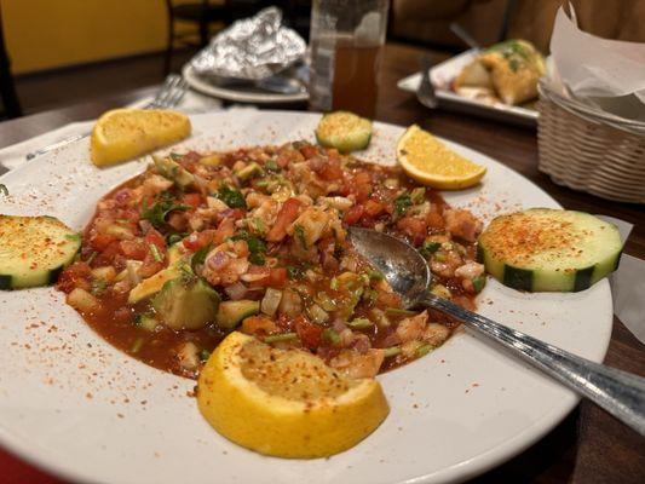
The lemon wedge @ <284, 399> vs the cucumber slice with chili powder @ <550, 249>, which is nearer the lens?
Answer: The lemon wedge.
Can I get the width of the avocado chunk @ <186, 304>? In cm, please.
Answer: 2.5 cm.
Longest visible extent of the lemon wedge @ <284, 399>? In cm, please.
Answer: 5.9 cm.
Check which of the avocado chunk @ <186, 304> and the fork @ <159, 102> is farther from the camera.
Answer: The fork.
